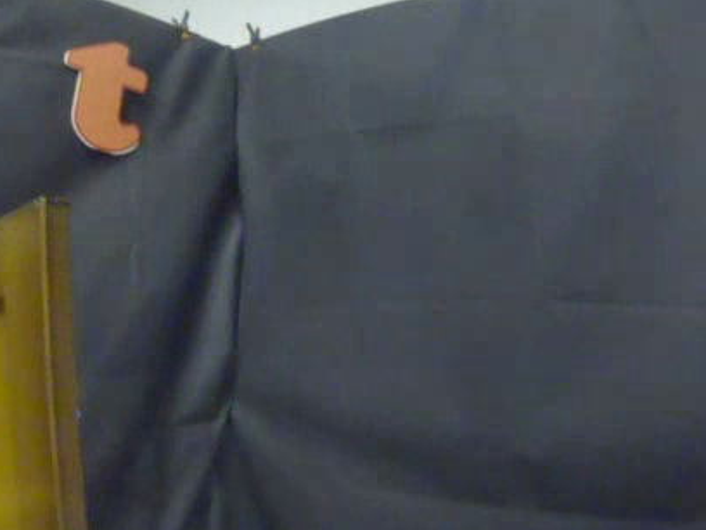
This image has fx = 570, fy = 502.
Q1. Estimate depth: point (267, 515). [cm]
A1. 93.3

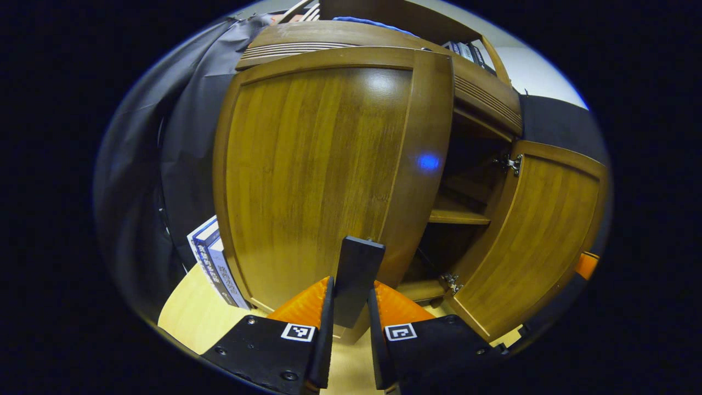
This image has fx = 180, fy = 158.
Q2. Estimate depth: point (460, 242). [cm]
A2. 40.5

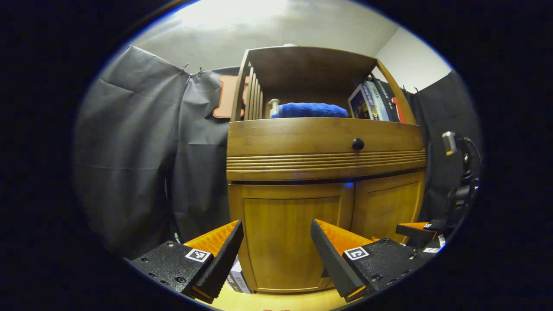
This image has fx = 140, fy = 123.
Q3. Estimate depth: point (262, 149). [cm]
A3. 28.4

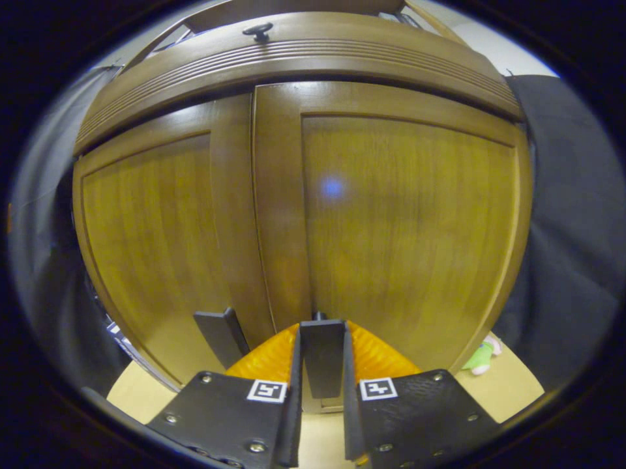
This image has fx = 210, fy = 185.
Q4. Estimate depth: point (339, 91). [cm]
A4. 10.1

